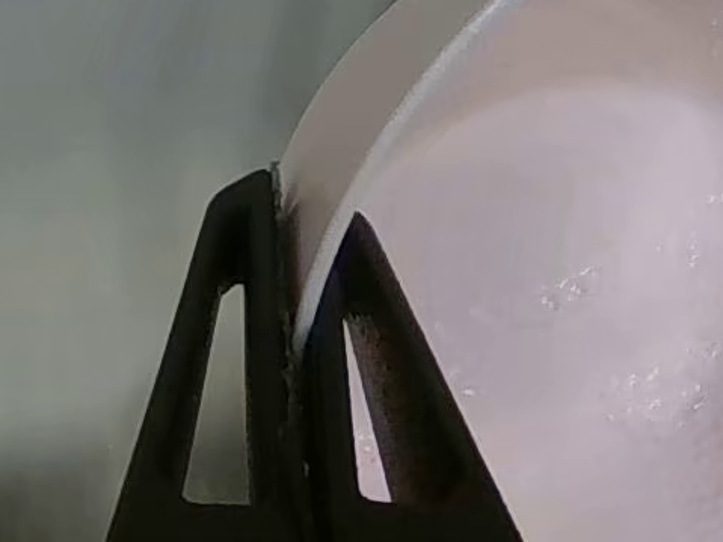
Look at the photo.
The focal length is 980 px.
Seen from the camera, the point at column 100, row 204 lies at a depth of 526 millimetres.
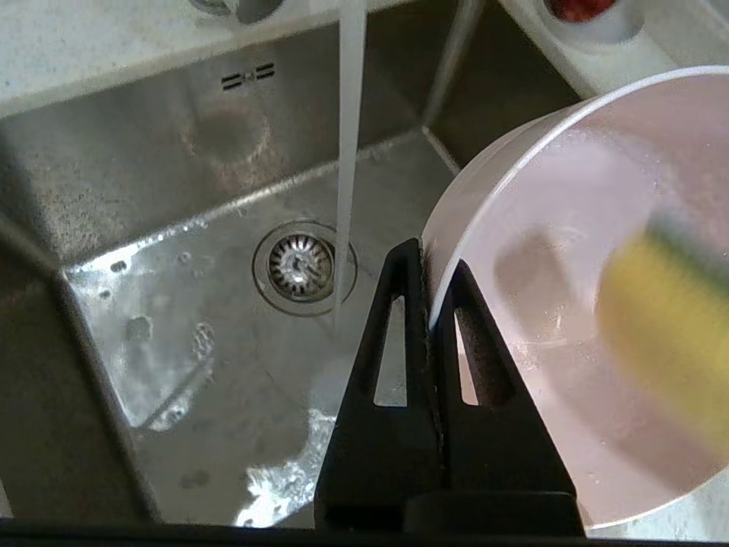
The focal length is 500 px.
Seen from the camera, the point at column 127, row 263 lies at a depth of 536 millimetres.
